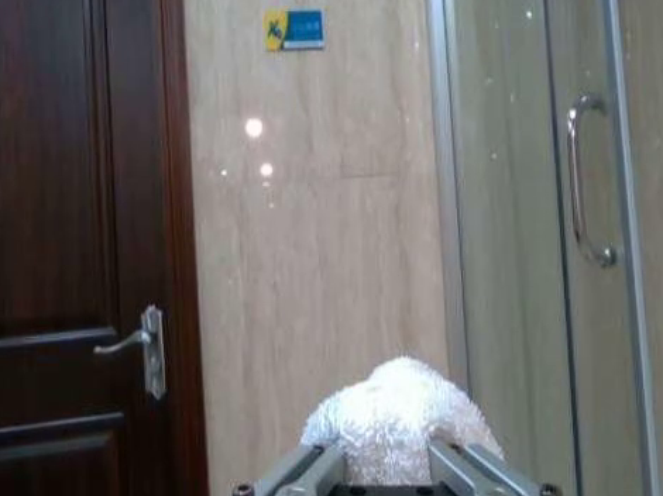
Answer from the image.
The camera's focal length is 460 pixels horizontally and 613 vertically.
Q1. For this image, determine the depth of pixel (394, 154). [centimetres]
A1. 96.4 cm

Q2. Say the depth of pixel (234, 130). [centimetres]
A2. 94.5 cm

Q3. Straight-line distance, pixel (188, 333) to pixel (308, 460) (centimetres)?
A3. 77.9 cm

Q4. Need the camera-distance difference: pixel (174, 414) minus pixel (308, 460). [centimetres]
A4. 72.8 cm

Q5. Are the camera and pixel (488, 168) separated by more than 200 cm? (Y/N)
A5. N

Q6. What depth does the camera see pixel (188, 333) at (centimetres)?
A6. 88.7 cm

